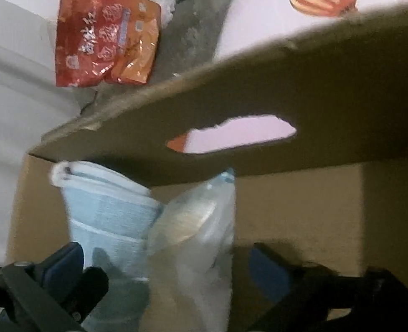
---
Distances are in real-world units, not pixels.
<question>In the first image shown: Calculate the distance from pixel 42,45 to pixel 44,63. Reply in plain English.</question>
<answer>The vector from pixel 42,45 to pixel 44,63 has a length of 0.117 meters.</answer>
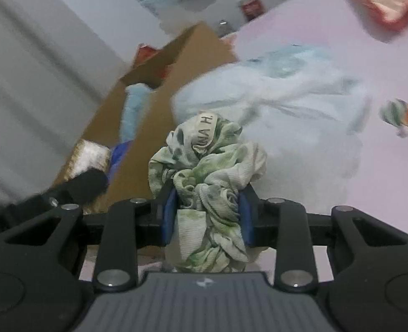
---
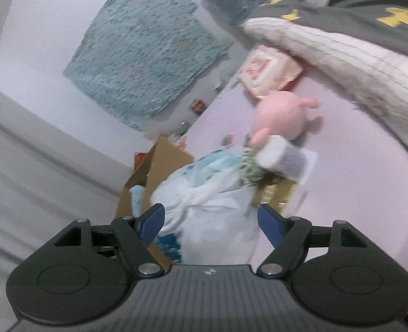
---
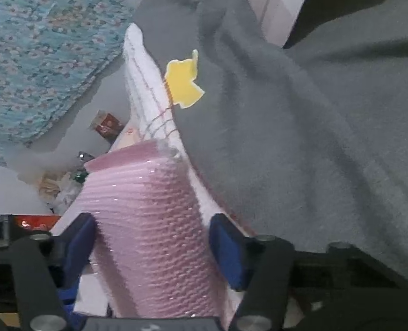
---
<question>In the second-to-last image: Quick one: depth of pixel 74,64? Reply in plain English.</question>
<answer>The camera is separated from pixel 74,64 by 1.670 meters.</answer>
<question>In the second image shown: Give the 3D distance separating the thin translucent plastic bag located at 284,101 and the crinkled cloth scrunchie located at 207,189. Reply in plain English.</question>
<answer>As the crow flies, the thin translucent plastic bag located at 284,101 to the crinkled cloth scrunchie located at 207,189 is 0.155 meters.</answer>
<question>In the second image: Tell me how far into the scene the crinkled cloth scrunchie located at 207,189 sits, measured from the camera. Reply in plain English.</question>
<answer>Relative to the camera, the crinkled cloth scrunchie located at 207,189 sits at a depth of 0.127 meters.</answer>
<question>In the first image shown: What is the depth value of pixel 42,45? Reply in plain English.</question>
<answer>The depth of pixel 42,45 is 1.086 meters.</answer>
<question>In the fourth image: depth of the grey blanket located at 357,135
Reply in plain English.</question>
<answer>The distance between the lens and the grey blanket located at 357,135 is 0.107 meters.</answer>
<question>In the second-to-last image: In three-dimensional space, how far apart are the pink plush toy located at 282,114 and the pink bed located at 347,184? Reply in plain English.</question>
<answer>As the crow flies, the pink plush toy located at 282,114 to the pink bed located at 347,184 is 0.121 meters.</answer>
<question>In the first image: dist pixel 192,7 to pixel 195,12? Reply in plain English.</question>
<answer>Pixel 192,7 and pixel 195,12 are 0.036 meters apart.</answer>
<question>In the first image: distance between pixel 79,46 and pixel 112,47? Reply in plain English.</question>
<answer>The 3D distance between pixel 79,46 and pixel 112,47 comes to 0.126 meters.</answer>
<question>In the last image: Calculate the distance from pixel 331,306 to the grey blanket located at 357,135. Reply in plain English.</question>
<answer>Measured point to point, pixel 331,306 and the grey blanket located at 357,135 are 0.060 meters apart.</answer>
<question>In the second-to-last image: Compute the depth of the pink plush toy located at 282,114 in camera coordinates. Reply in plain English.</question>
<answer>Relative to the camera, the pink plush toy located at 282,114 sits at a depth of 0.256 meters.</answer>
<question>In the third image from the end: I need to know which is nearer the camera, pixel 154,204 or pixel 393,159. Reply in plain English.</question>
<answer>Weighing pixel 154,204 against pixel 393,159 for camera distance, the nearer is pixel 154,204.</answer>
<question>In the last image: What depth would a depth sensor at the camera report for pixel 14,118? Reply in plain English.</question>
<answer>The z-distance from the camera to pixel 14,118 is 1.648 meters.</answer>
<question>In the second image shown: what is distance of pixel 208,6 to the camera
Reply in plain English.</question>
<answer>Pixel 208,6 lies at roughly 1.849 meters from the camera.</answer>
